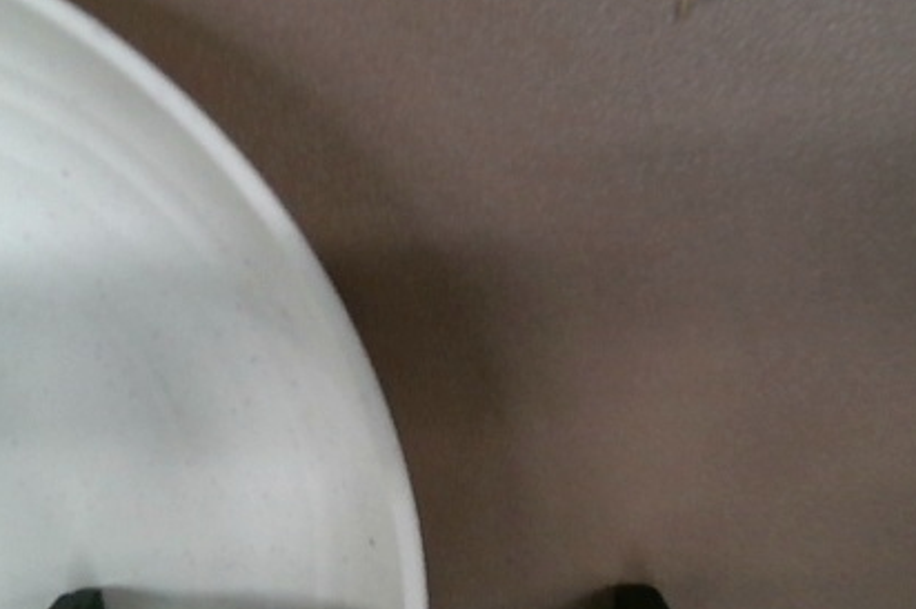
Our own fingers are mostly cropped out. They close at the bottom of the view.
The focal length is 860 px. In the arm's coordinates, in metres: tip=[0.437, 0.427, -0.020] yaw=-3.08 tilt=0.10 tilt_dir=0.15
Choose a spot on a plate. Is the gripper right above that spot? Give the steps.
Plate: at (30, 352)
Spot straight below the gripper: (362, 603)
Offset right in the image ≈ -0.051 m
Offset up in the image ≈ 0.053 m
Image right, in the arm's axes = (cos(yaw), sin(yaw)) = (cos(-3.08), sin(-3.08)) = (-0.998, -0.062)
Image up, in the arm's axes = (-sin(yaw), cos(yaw)) = (0.062, -0.998)
Move = offset right × image right + offset up × image up = -0.051 × (-0.998, -0.062) + 0.053 × (0.062, -0.998) = (0.054, -0.050) m
Target = tip + move = (0.437, 0.427) + (0.054, -0.050) = (0.491, 0.377) m
Distance to move = √(0.054² + (-0.050)²) = 0.074 m
Lined up (within 0.02 m)? 0.074 ≥ 0.02, so no
